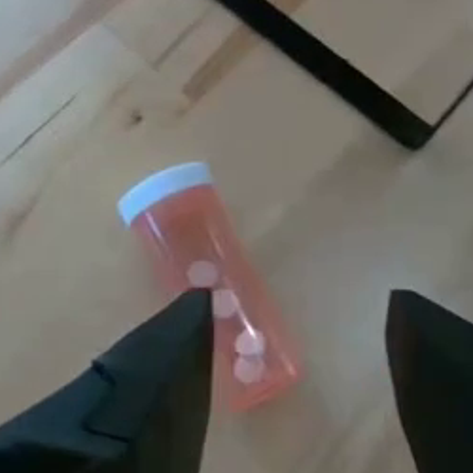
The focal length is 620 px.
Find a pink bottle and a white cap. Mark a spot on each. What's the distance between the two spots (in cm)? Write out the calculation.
Pink bottle: at (173, 210), depth ≈ 17.0 cm
White cap: at (186, 176), depth ≈ 17.4 cm
Offset across the image ≈ 1.0 cm
Depth offset = 17.4 - 17.0 = 0.4 cm
Total distance = √(offset across the image² + depth offset²) = √(1.0² + 0.4²) = 1.1 cm
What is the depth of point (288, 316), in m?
0.17
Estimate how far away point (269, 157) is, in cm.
18.6
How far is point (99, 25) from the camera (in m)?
0.20
